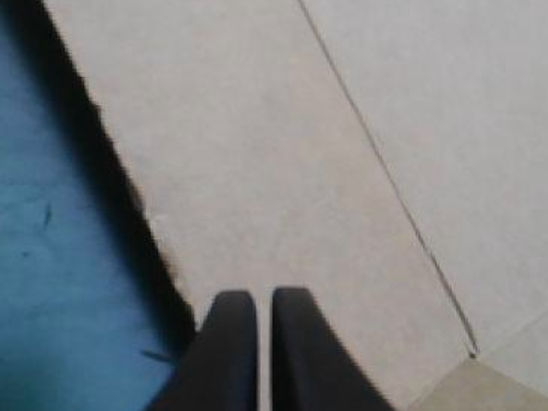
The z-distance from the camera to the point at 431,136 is 0.29 metres.
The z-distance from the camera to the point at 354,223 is 0.27 metres.
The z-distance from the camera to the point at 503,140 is 0.31 metres.
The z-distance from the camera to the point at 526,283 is 0.30 metres.
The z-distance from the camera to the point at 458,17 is 0.31 metres.
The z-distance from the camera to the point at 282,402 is 0.10 metres.
